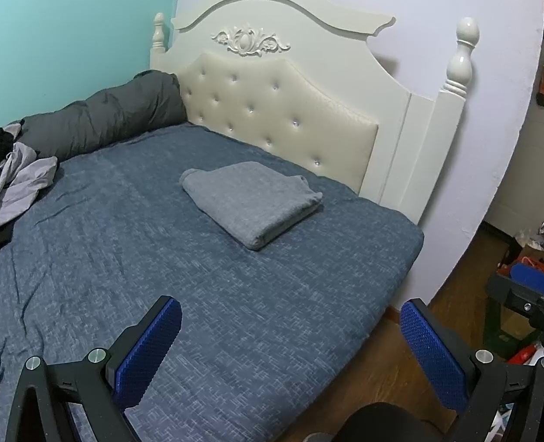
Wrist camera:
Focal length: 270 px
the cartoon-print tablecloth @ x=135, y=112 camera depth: not in view
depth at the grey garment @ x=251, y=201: 58.7 cm
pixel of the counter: no counter in view
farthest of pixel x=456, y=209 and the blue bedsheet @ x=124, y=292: pixel x=456, y=209
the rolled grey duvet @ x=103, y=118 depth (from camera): 82.6 cm
